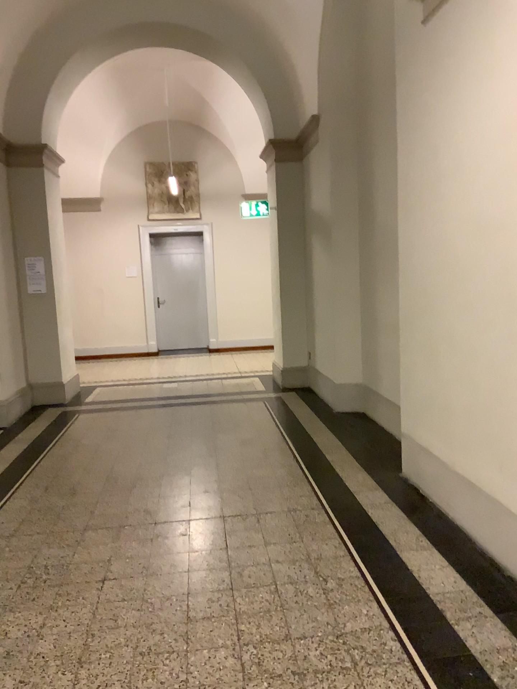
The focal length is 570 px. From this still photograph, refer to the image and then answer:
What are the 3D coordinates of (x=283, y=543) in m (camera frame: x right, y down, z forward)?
(0.13, 1.08, 2.98)

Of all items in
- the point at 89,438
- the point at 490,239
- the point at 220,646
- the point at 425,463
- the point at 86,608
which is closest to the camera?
the point at 220,646

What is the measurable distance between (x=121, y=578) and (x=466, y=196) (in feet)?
8.18

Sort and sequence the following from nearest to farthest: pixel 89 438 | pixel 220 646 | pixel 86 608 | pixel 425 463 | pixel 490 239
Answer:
pixel 220 646, pixel 86 608, pixel 490 239, pixel 425 463, pixel 89 438

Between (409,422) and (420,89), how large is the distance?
2098mm

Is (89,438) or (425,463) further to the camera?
(89,438)

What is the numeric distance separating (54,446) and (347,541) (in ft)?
9.34

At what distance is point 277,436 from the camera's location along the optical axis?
4.89 metres

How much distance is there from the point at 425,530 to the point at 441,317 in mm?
1166

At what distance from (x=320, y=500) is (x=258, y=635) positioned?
1343mm

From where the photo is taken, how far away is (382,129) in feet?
15.6

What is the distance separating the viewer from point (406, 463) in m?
3.82

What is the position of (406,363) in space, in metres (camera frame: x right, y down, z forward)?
(0.99, 0.17, 3.80)

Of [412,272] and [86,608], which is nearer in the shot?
[86,608]

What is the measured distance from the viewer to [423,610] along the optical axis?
2.34m

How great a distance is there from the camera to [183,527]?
322 centimetres

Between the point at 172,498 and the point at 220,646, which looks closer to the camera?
the point at 220,646

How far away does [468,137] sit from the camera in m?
2.80

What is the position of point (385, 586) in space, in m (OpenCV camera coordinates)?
(0.56, 1.10, 2.52)

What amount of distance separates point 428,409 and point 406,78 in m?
2.10

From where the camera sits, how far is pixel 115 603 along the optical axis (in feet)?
8.20

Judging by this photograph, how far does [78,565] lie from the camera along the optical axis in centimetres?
284

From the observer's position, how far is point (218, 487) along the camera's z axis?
150 inches
